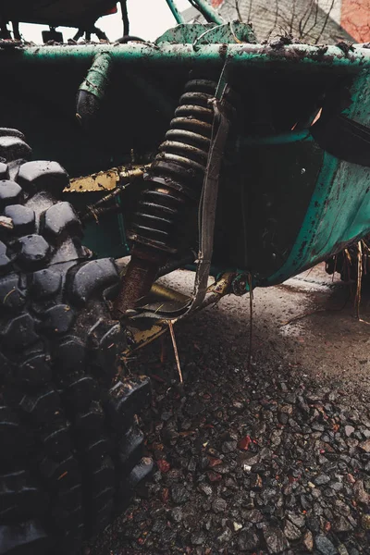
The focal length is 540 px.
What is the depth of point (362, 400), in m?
1.297
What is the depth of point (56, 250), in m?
0.862
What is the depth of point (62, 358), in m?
0.814
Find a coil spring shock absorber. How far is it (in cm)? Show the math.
Position in the image: (169, 190)
Edges: (121, 314), (208, 80)
Size in the image = √((208 − 121)² + (314 − 80)²) = 250 px
Physical size ≈ 48.0 cm
Depth = focal length × physical size / size in the image = 540 × 48.0 / 250 = 103.7 cm
